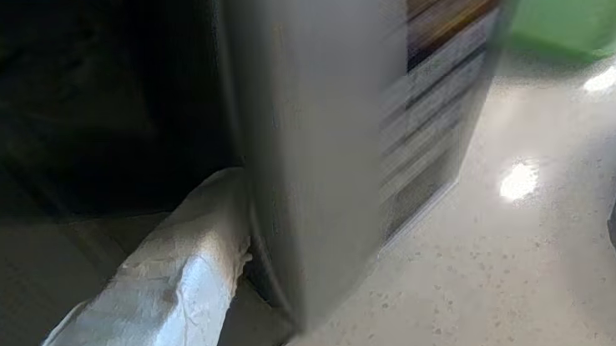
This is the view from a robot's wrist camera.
[request] The point at column 448, row 277 is how far from the camera? Round it. Reply in plain English.
[reply] 25 centimeters or so.
[request] Could you estimate how far the point at column 366, row 309 is from the camera? Round it. Reply in plain English.
[reply] I'd estimate 24 centimeters.
[request] For my depth test, please say which of the point at column 508, row 75 and the point at column 281, row 343 is the farther object. Reply in plain English.
[reply] It's the point at column 508, row 75.
